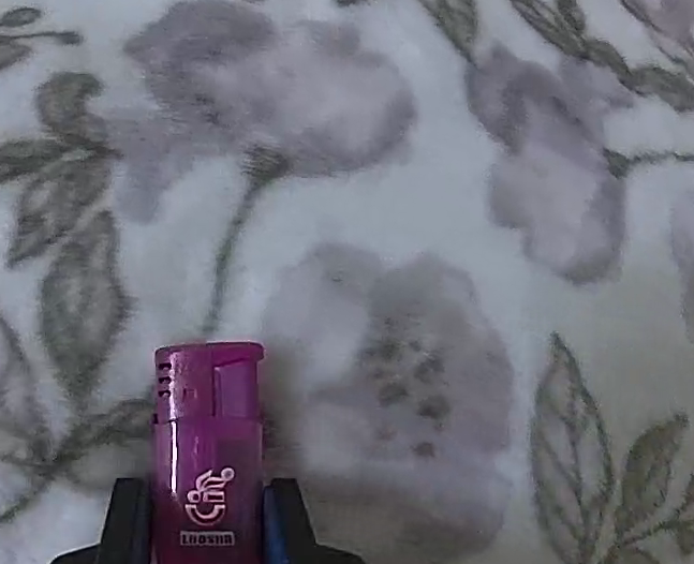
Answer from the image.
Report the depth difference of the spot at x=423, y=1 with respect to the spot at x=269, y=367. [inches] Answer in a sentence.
From the camera, the spot at x=423, y=1 is more distant than the spot at x=269, y=367 by 1.4 inches.
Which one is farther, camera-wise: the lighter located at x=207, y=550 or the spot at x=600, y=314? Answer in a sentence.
Seen from the camera, of the lighter located at x=207, y=550 and the spot at x=600, y=314 the further one is the spot at x=600, y=314.
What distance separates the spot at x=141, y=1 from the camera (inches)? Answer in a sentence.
Relative to the camera, the spot at x=141, y=1 sits at a depth of 5.5 inches.
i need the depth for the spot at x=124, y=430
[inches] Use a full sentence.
The distance from the camera to the spot at x=124, y=430 comes out to 4.7 inches.
